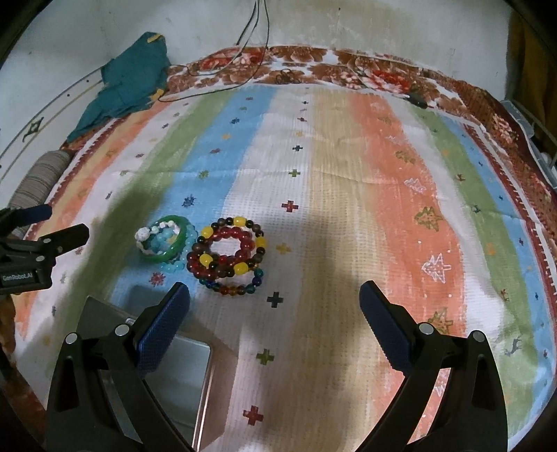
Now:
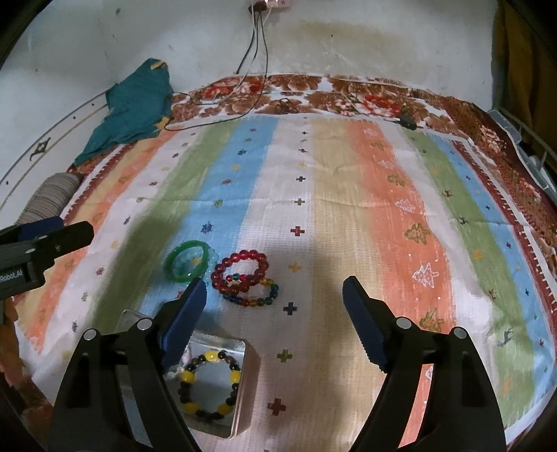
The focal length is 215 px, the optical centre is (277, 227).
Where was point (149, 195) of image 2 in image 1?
[134, 168]
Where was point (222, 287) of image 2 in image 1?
[198, 271]
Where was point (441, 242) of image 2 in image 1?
[455, 231]
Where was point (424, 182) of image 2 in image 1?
[436, 162]
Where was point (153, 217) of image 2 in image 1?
[134, 190]
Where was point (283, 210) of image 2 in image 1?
[274, 183]
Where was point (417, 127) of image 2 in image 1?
[427, 106]
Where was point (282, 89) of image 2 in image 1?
[284, 60]
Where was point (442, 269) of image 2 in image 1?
[455, 263]
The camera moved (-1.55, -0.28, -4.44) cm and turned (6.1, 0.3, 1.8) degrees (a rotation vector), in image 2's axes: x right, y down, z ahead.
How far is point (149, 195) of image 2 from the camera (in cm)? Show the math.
Same point in image 1: (134, 168)
Lens distortion: too large to triangulate
Depth ≈ 39.6 cm
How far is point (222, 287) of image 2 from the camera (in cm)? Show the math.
Same point in image 1: (198, 271)
Lens distortion: too large to triangulate
Depth ≈ 25.9 cm
